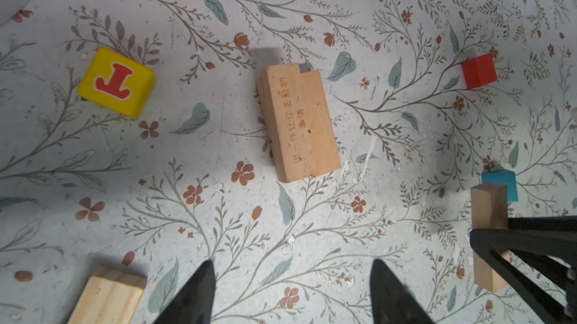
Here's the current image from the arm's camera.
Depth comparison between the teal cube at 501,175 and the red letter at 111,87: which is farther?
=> the teal cube
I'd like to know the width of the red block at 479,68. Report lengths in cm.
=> 3.3 cm
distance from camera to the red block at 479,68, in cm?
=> 27.4 cm
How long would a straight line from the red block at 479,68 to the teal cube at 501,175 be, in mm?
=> 112 mm
